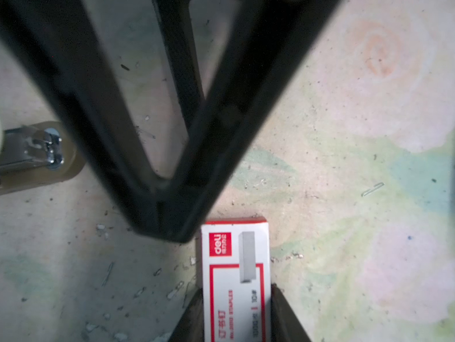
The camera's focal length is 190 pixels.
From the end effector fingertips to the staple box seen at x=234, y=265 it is 2 centimetres.
